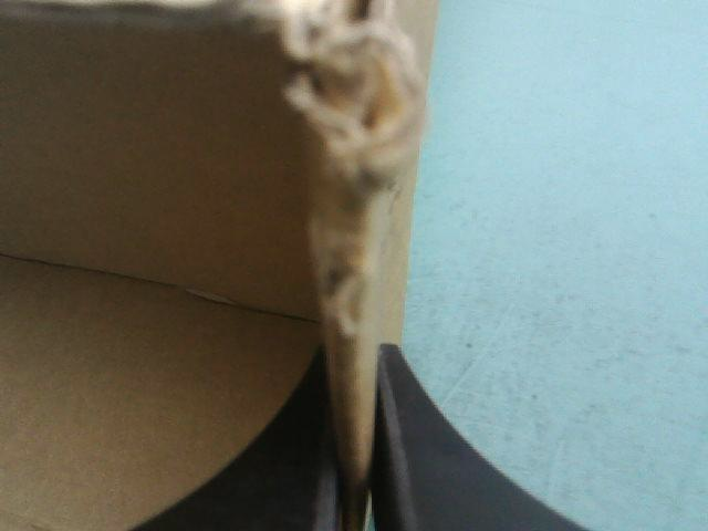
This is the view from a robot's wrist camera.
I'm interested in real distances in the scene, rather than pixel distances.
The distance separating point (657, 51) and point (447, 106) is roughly 5.3 in.
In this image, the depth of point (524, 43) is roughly 13.5 in.
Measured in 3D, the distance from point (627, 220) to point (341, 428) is 9.1 in.
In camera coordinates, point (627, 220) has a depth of 10.6 in.
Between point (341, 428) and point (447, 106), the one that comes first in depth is point (341, 428).
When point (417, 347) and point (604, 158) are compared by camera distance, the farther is point (604, 158).
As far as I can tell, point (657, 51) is 13.1 in from the camera.
